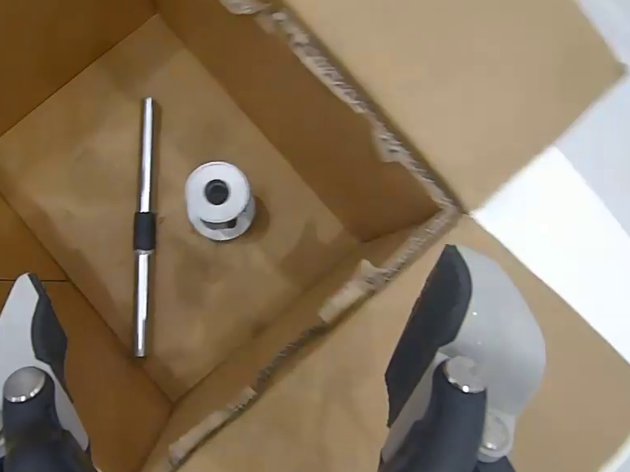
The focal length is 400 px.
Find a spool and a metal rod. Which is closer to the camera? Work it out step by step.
Spool: at (220, 203), depth: about 29.5 cm
Metal rod: at (147, 215), depth: about 33.8 cm
Depths: 29.5 < 33.8
Closer to the camera: spool
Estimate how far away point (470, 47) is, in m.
0.203
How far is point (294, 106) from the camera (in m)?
0.262
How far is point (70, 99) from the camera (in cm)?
35.7
